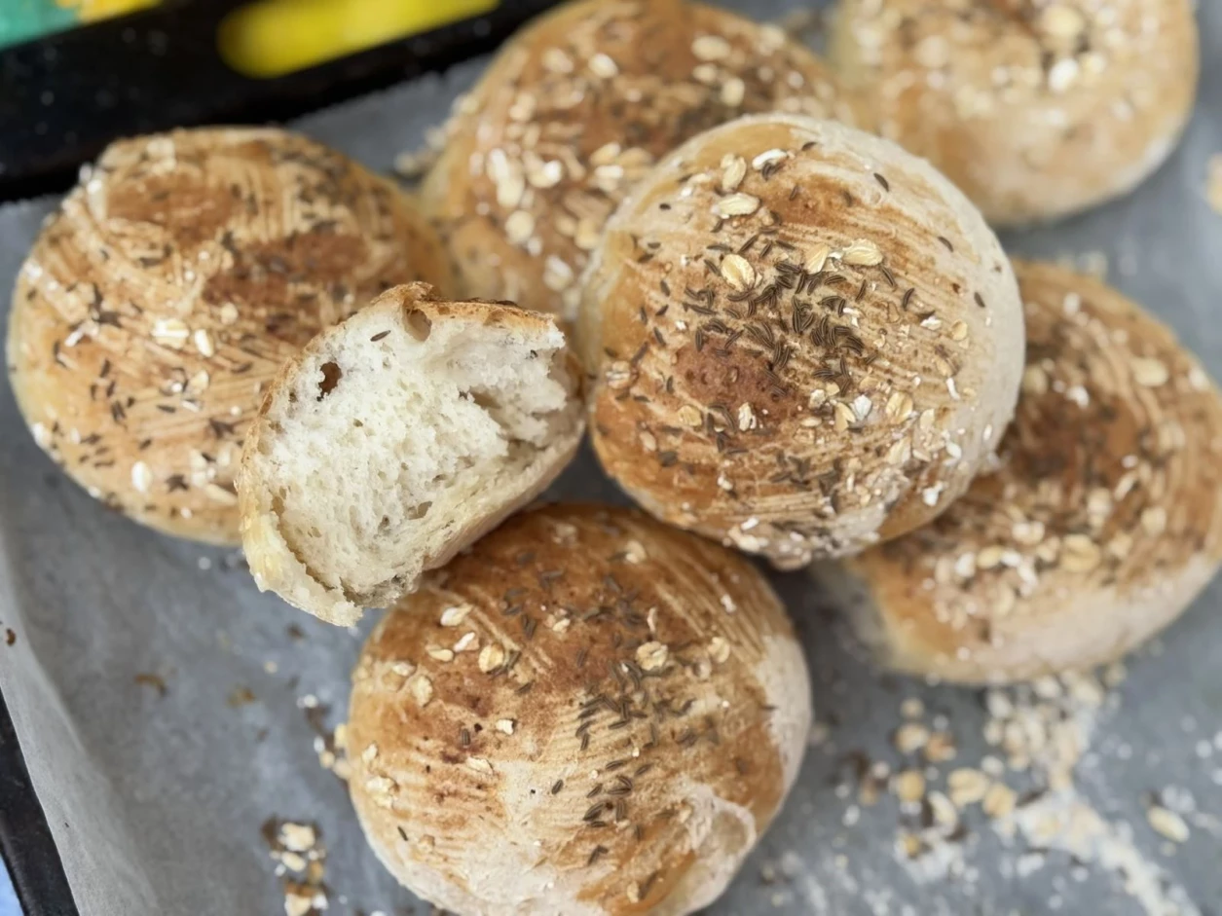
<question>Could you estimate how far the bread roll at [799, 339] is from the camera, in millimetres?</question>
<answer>approx. 346 millimetres</answer>
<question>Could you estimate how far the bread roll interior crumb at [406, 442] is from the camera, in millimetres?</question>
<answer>approx. 349 millimetres</answer>
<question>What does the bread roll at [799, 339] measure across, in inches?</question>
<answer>approx. 3.8 inches</answer>
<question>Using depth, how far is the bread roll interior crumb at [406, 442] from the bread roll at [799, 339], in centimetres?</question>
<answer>approx. 8.8 centimetres</answer>
